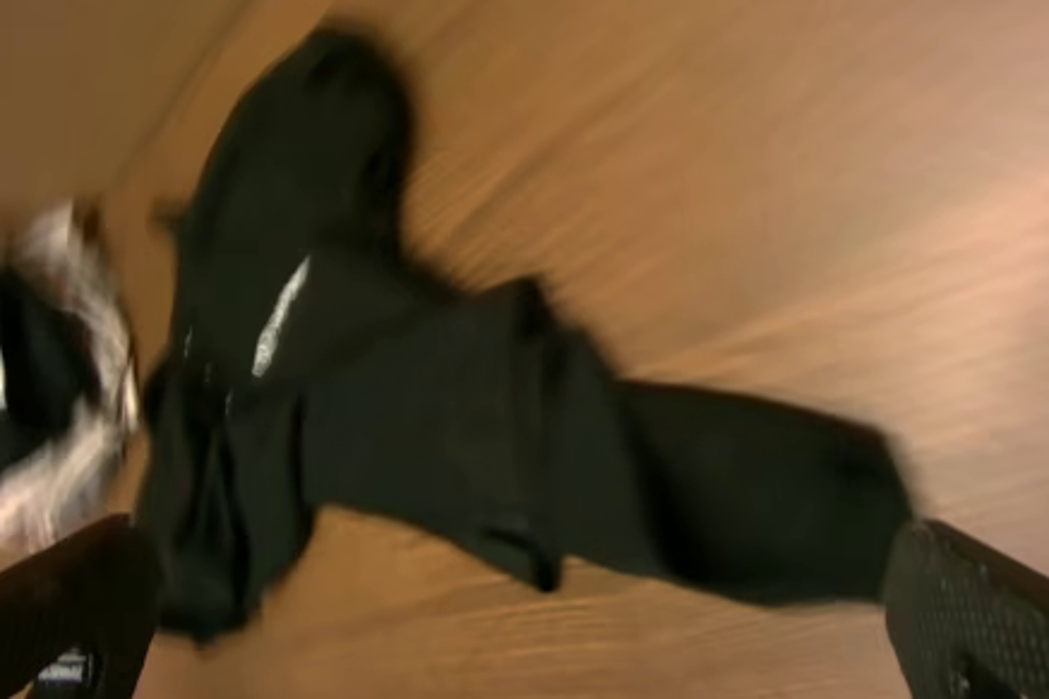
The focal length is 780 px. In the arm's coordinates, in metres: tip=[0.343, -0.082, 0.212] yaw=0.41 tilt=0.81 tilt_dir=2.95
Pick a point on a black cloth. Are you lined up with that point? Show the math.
Black cloth: at (435, 411)
Spot straight below the gripper: (954, 376)
Gap right in the image ≈ -0.242 m
Gap up in the image ≈ -0.041 m
Image right, in the arm's axes = (cos(yaw), sin(yaw)) = (cos(0.41), sin(0.41)) = (0.917, 0.399)
Image up, in the arm's axes = (-sin(yaw), cos(yaw)) = (-0.399, 0.917)
Move = gap right × image right + gap up × image up = -0.242 × (0.917, 0.399) + (-0.041) × (-0.399, 0.917) = (-0.206, -0.134) m
Target = tip + move = (0.343, -0.082) + (-0.206, -0.134) = (0.137, -0.216) m
Distance to move = √((-0.206)² + (-0.134)²) = 0.246 m
Lined up (within 0.02 m)? 0.246 ≥ 0.02, so no
